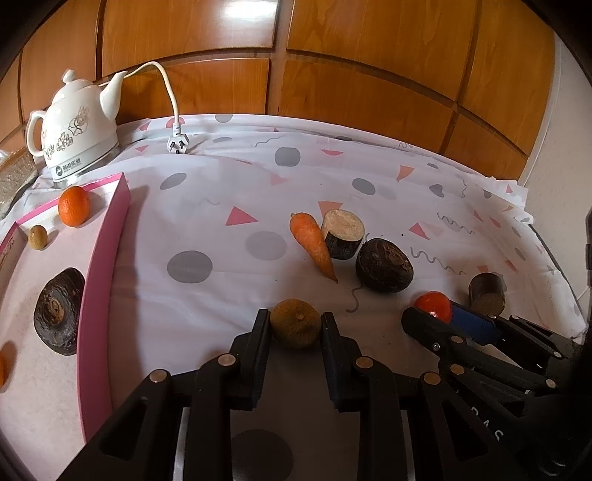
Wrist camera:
- depth of the brown fruit seen at (295, 323)
- 105 mm
- How much larger is the depth of the spot at (142, 199) than that of the spot at (255, 398)?
- 109 mm
- Straight-line distance, the brown fruit seen at (295, 323) to the pink tray seen at (98, 259)?
- 119 mm
- distance from camera to the spot at (189, 338)?
- 104 mm
- Give me the depth of the pink tray seen at (98, 259).
- 96 mm
- Which of these is closer to the viewer: the spot at (328, 81) or the spot at (296, 157)?
- The spot at (296, 157)
